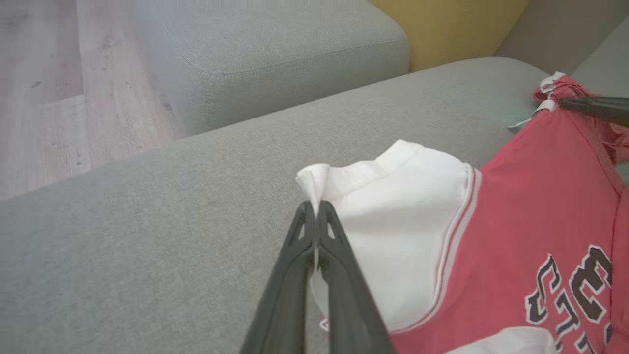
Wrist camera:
depth of point (71, 230) = 18.9 cm
point (174, 205) depth = 20.9 cm
the grey cushion at (295, 53) z distance from camera = 45.3 cm
point (94, 240) depth (from camera) = 18.5 cm
lens-to-yellow cushion at (447, 24) distance = 56.9 cm
point (385, 111) camera distance = 32.1 cm
point (383, 208) depth from viewpoint = 13.2 cm
